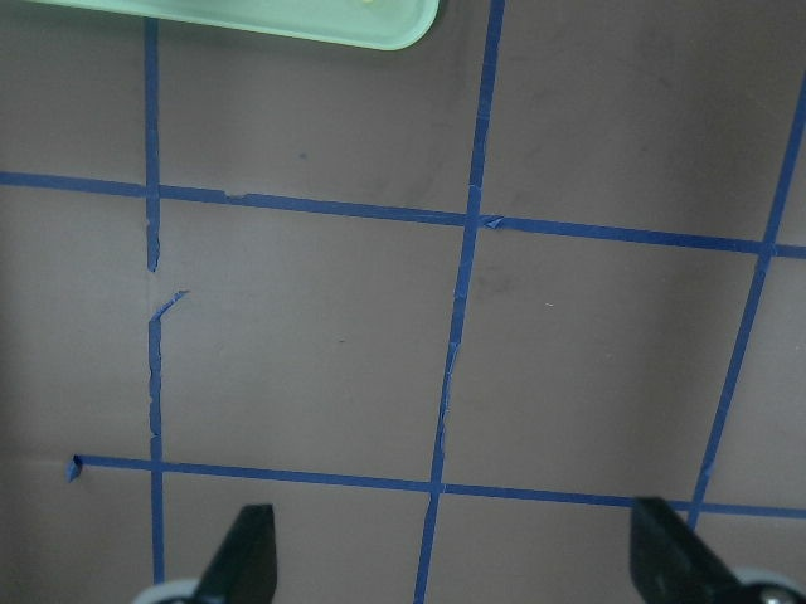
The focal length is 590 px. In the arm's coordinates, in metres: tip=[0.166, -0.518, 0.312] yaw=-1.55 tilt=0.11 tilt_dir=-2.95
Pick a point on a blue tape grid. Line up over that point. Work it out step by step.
Blue tape grid: at (153, 191)
Going straight down, the gripper lands at: (415, 293)
Error right in the image ~ -0.196 m
Error up in the image ~ 0.084 m
Image right, in the arm's axes = (cos(yaw), sin(yaw)) = (cos(-1.55), sin(-1.55)) = (0.021, -1.000)
Image up, in the arm's axes = (-sin(yaw), cos(yaw)) = (1.000, 0.021)
Move = error right * image right + error up * image up = -0.196 * (0.021, -1.000) + 0.084 * (1.000, 0.021) = (0.080, 0.198) m
Target = tip + move = (0.166, -0.518) + (0.080, 0.198) = (0.246, -0.320) m
Length of the move = sqrt(0.080**2 + 0.198**2) = 0.214 m
Lined up before moving (within 0.02 m)? 0.214 >= 0.02, so no
